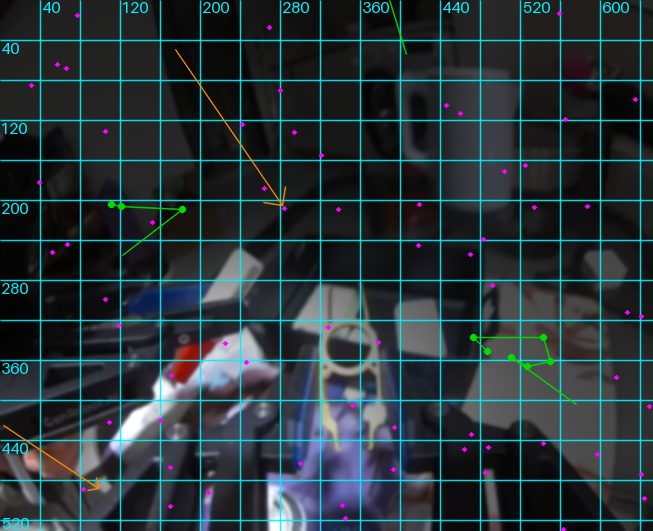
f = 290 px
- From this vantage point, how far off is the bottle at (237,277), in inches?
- Somewhere near 5.7 inches.
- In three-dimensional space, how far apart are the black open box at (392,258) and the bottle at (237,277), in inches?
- Estimated: 6.3 inches.
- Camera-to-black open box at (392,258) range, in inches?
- The depth is 10.4 inches.
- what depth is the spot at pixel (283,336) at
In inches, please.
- The depth is 8.1 inches.
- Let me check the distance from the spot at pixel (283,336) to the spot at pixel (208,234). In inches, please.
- Close to 56.4 inches.
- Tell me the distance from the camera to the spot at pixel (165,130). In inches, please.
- 54.6 inches.
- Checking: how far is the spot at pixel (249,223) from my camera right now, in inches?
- It's 61.7 inches away.
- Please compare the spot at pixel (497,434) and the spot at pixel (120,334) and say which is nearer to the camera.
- The spot at pixel (497,434) is closer to the camera.
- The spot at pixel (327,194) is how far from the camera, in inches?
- About 23.7 inches from the camera.
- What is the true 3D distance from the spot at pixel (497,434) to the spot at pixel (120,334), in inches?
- Best guess: 5.0 inches.
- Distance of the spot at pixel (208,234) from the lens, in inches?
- I'd estimate 58.3 inches.
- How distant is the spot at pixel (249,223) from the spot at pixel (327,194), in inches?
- Best guess: 41.7 inches.
